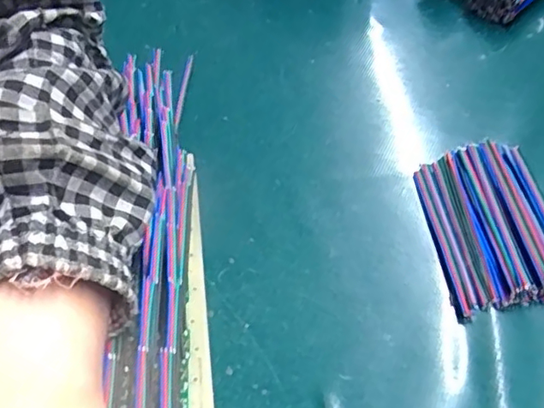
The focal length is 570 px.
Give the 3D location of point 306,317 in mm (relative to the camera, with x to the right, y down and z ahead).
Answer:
(17, 56, 277)

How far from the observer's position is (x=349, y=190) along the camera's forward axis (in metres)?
0.325

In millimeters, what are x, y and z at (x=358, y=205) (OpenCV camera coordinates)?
(49, 1, 318)

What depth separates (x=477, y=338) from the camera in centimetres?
26.5

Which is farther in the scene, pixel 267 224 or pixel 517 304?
pixel 267 224

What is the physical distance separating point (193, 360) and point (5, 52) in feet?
0.520

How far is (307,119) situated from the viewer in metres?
0.366

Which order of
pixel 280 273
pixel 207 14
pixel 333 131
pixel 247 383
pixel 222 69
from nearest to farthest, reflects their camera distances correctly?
pixel 247 383, pixel 280 273, pixel 333 131, pixel 222 69, pixel 207 14

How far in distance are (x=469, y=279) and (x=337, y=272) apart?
66 mm

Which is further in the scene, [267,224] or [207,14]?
[207,14]

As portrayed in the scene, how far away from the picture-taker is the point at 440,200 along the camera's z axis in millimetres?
307

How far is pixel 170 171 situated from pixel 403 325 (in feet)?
0.489

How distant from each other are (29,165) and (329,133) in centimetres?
18.8

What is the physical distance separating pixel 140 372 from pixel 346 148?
0.603 ft

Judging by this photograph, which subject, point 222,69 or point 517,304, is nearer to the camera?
point 517,304

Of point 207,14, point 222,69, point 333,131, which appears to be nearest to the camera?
point 333,131

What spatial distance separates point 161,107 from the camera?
13.89 inches

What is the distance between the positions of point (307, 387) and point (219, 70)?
0.239 m

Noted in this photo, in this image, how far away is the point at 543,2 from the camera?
1.375 feet

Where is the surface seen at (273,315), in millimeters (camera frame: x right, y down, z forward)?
(1, 55, 279)

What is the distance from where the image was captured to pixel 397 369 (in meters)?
0.258

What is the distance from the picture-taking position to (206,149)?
359mm

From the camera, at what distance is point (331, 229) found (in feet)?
1.018
